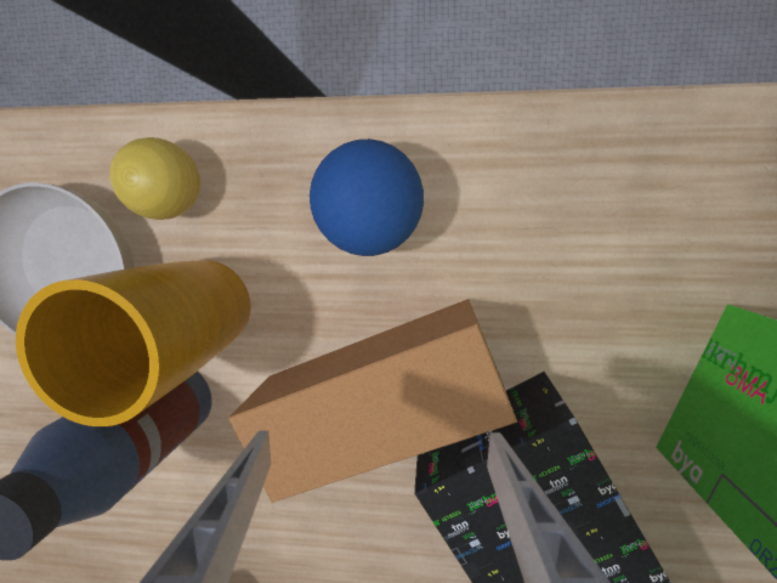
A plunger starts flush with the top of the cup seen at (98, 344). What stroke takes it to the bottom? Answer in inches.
~3.7 inches.
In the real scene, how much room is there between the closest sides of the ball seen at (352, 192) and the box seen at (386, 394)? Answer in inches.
~1.7 inches.
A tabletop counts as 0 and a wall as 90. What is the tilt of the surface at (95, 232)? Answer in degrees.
~0°.
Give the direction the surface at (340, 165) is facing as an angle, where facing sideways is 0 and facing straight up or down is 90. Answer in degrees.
~54°.
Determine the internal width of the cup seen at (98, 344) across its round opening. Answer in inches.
~2.1 inches.
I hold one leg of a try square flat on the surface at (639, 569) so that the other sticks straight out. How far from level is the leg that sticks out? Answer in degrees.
~90°.
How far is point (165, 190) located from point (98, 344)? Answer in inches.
~3.3 inches.
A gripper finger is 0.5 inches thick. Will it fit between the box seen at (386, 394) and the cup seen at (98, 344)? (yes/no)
Yes.
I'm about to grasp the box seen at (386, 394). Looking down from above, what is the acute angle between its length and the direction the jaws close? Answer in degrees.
~24°.
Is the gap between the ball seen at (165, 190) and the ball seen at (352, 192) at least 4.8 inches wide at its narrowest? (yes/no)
No.
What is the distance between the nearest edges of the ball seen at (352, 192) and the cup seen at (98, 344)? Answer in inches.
~2.5 inches.
